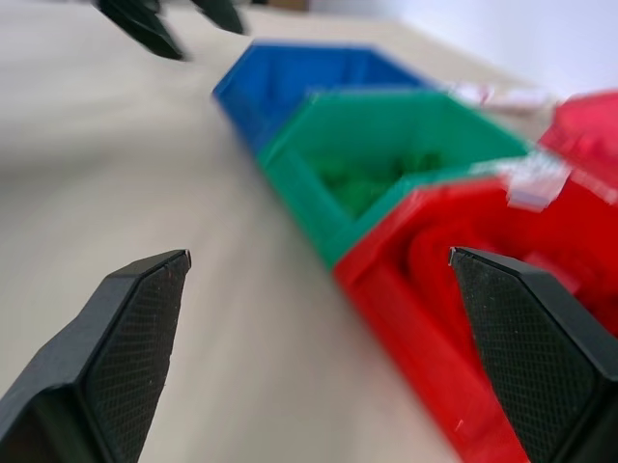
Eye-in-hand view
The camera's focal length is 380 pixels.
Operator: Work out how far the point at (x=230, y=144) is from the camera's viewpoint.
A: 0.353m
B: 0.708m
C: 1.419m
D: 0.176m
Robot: A: 0.353m
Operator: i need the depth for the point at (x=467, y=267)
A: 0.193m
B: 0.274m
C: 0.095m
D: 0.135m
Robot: C: 0.095m
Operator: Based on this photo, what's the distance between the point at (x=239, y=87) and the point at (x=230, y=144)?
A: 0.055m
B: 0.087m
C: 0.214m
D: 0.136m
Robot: A: 0.055m
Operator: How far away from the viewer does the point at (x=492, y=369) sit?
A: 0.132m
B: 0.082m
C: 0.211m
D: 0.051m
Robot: B: 0.082m
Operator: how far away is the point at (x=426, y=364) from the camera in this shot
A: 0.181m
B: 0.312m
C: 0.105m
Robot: A: 0.181m
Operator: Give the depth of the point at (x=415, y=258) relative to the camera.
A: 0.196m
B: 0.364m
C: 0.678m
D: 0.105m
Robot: A: 0.196m
